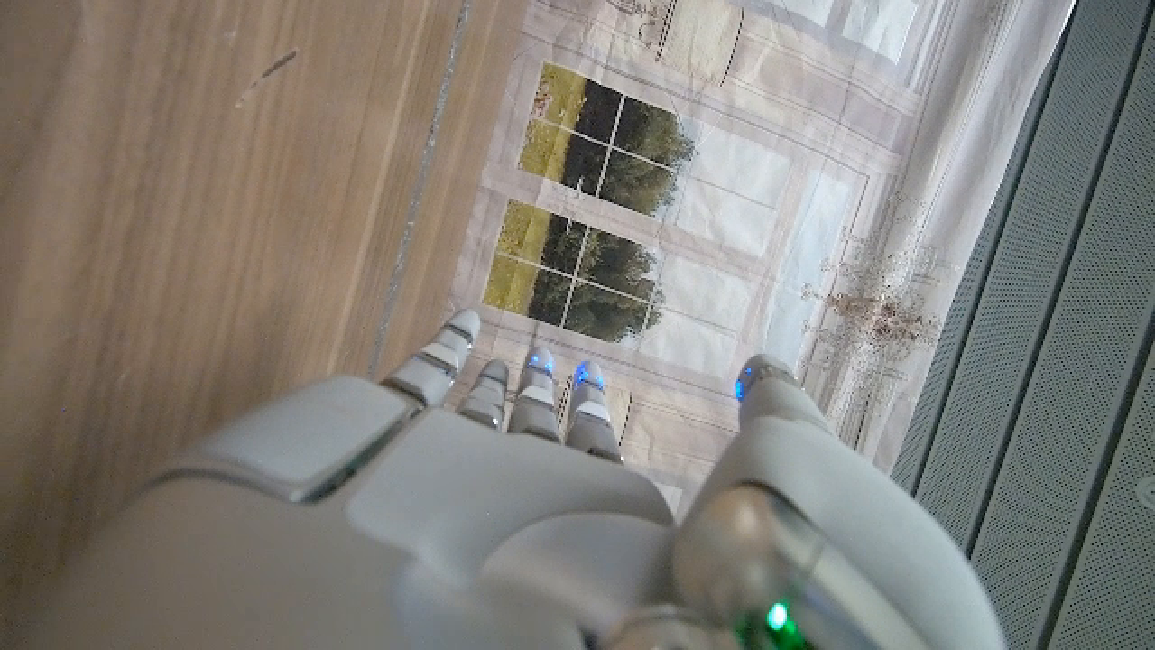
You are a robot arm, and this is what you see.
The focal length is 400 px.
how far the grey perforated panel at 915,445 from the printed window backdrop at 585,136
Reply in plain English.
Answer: approx 1.52 meters
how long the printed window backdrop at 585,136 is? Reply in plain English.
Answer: Best guess, 0.41 meters.
